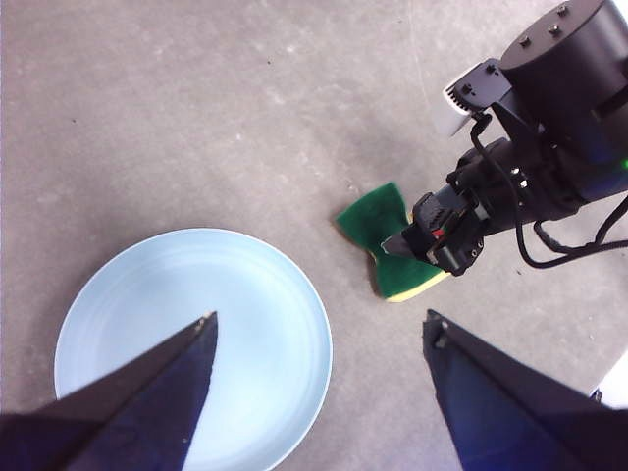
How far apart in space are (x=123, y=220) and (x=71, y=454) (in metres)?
0.368

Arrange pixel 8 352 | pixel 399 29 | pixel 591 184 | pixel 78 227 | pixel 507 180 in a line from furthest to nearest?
pixel 399 29
pixel 78 227
pixel 8 352
pixel 507 180
pixel 591 184

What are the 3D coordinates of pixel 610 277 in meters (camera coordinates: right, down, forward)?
(0.331, 0.047, 0.512)

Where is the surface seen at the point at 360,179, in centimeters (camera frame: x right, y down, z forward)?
(4.3, -6.3, 49.2)

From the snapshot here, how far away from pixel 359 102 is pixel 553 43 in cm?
32.8

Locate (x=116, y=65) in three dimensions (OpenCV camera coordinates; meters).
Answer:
(-0.223, -0.186, 0.486)

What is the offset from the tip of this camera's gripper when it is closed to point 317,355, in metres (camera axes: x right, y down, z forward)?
(-0.003, 0.073, 0.239)

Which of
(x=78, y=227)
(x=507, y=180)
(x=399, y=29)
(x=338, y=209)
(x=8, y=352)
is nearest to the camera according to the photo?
(x=507, y=180)

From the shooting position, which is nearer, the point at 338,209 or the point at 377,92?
the point at 338,209

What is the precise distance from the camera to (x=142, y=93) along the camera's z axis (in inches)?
18.73

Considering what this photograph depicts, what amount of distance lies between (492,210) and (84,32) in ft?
1.546

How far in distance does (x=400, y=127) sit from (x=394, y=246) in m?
0.195

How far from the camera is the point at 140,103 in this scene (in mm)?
469

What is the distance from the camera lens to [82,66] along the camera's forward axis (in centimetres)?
47.5

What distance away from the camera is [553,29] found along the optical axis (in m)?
0.240

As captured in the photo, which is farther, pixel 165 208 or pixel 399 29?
pixel 399 29

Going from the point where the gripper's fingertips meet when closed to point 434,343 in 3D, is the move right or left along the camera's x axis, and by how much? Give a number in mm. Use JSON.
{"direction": "right", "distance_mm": 30}

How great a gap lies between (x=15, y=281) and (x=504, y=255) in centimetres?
46.4

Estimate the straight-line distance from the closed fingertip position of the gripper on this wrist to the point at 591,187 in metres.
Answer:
0.224

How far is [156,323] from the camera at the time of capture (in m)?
0.360

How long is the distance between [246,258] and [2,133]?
10.17 inches

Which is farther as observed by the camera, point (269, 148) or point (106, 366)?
point (269, 148)

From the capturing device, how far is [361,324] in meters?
0.410

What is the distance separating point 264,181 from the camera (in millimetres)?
459

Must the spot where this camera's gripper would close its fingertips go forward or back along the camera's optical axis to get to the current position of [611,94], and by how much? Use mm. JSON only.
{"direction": "forward", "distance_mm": 106}

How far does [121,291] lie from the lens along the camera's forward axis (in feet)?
1.180

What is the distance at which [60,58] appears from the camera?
0.473 metres
